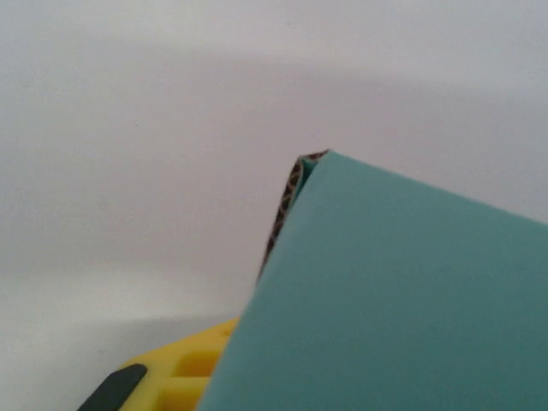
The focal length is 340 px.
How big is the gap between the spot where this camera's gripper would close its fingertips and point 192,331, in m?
0.092

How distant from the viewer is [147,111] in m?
0.188

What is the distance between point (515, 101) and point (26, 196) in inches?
13.24

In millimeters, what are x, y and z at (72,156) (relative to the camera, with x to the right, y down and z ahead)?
(-104, -26, 174)

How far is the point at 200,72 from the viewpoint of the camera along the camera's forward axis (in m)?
0.201

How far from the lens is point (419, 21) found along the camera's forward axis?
0.832 feet

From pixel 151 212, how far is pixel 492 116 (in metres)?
0.252

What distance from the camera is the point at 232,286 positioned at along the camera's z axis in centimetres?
17.9

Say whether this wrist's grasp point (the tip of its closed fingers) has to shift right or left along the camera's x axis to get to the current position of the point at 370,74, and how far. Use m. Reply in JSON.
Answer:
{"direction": "right", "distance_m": 0.067}

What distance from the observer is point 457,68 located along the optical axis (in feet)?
0.829

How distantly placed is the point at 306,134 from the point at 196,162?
0.070 metres

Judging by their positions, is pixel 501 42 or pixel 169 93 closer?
pixel 169 93

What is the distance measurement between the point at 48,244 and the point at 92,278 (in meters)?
0.027

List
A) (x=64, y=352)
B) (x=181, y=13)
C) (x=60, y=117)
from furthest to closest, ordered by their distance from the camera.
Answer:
(x=181, y=13) > (x=60, y=117) > (x=64, y=352)

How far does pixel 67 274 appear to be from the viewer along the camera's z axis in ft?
0.529

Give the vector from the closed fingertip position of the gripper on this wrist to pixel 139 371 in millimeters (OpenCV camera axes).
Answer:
(-27, -3, -30)

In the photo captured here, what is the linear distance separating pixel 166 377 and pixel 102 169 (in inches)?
5.63

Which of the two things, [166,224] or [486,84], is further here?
[486,84]

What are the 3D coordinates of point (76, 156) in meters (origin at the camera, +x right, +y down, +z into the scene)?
(-0.102, -0.026, 0.174)

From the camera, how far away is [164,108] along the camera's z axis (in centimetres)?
19.1

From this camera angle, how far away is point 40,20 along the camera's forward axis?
0.606 feet

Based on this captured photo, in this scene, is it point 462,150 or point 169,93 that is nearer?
point 169,93

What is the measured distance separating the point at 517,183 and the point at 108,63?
0.285 metres

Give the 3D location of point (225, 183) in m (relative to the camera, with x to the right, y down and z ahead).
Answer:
(-0.026, -0.012, 0.190)

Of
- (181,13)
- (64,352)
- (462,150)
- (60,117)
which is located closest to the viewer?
(64,352)

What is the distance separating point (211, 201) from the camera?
0.186 m

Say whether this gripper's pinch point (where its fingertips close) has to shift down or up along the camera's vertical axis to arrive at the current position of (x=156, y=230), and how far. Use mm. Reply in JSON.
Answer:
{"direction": "up", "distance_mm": 21}
